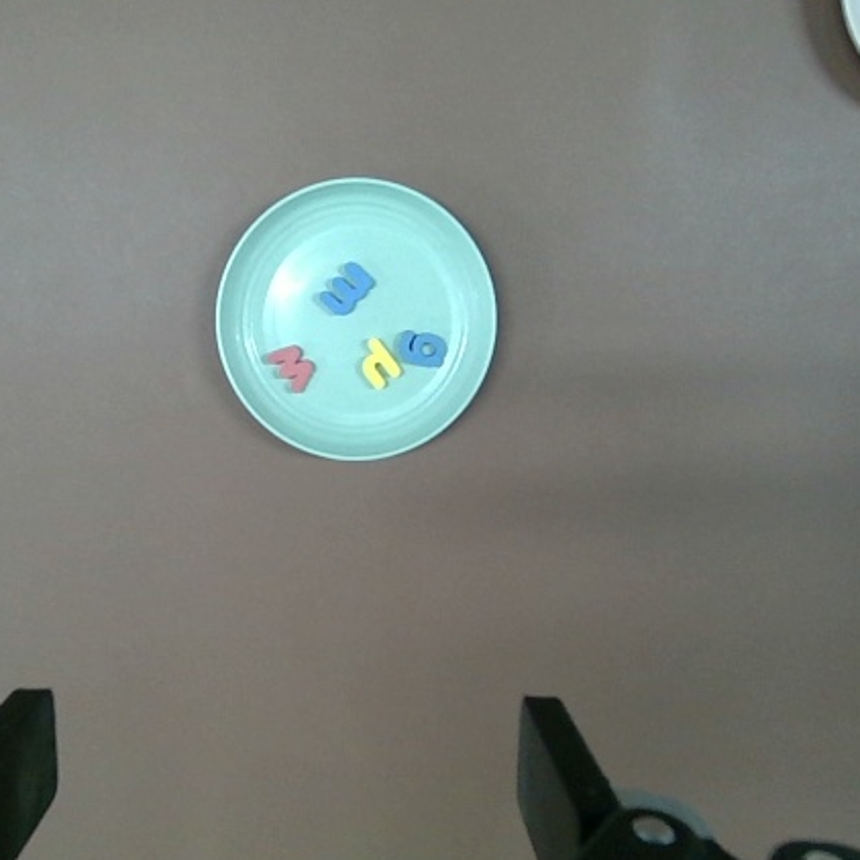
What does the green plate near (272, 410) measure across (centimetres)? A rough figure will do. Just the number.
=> 20
